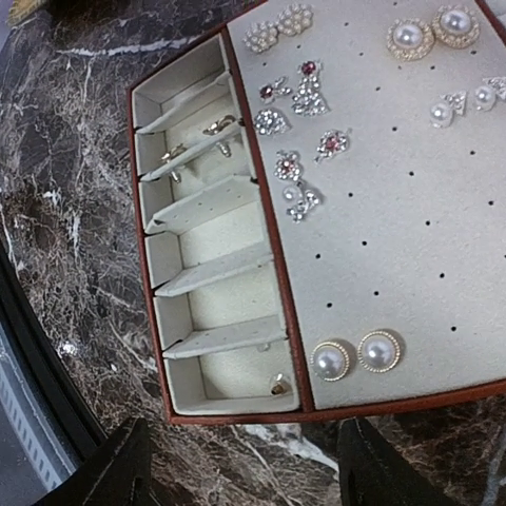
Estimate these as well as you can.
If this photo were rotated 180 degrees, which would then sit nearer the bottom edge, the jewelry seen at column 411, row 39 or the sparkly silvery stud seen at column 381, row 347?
the jewelry
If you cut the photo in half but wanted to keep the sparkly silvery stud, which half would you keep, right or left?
right
